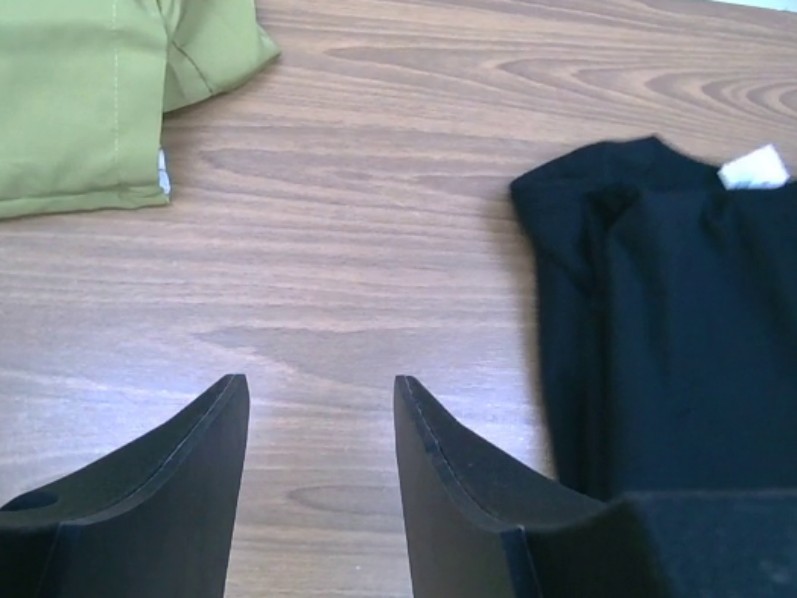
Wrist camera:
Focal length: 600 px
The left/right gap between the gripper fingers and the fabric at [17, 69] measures 13 centimeters left.
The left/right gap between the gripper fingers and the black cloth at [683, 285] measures 18 centimeters right.
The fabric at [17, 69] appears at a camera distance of 25 centimeters.
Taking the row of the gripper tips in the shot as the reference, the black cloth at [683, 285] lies above it.
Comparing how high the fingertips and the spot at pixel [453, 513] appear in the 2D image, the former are higher.
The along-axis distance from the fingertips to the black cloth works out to 12 centimeters.
